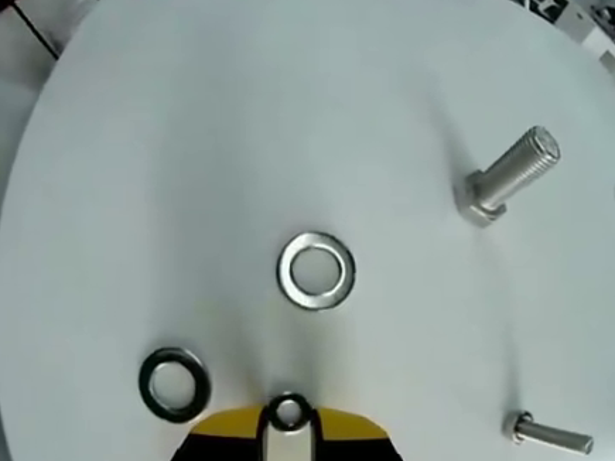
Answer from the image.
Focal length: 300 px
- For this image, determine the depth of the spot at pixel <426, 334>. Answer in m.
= 0.124
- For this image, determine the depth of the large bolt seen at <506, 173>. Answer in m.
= 0.116
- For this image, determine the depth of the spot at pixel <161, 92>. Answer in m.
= 0.164
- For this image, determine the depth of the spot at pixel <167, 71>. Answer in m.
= 0.172
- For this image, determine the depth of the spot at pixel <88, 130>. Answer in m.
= 0.152
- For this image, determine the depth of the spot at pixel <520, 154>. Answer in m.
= 0.103
